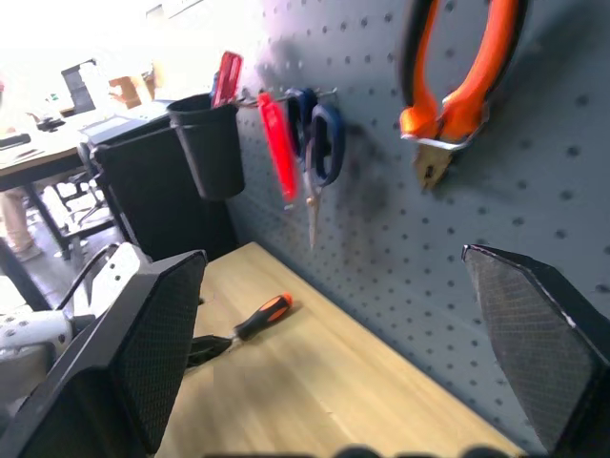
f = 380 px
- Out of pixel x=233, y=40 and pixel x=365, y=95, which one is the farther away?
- pixel x=233, y=40
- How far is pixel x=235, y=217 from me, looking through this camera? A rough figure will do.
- 78 centimeters
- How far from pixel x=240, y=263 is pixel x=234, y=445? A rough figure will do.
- 31 centimeters
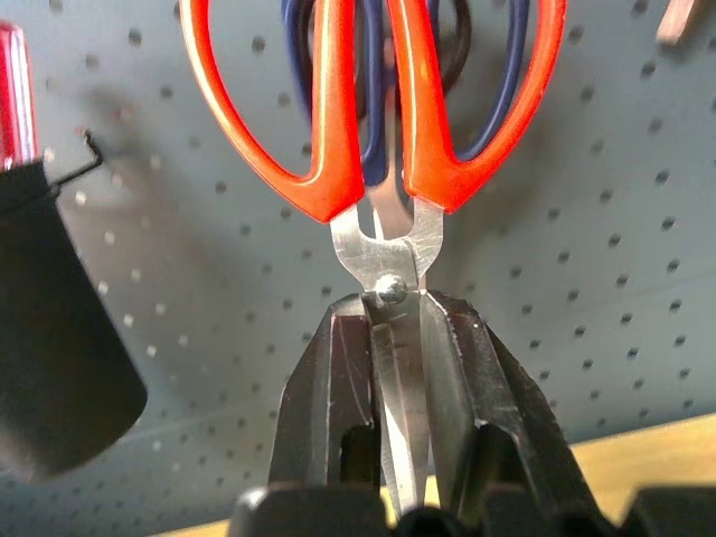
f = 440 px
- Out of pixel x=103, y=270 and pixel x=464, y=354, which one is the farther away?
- pixel x=103, y=270
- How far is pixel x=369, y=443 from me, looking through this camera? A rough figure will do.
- 6 centimeters
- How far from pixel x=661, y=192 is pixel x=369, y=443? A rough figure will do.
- 21 centimeters
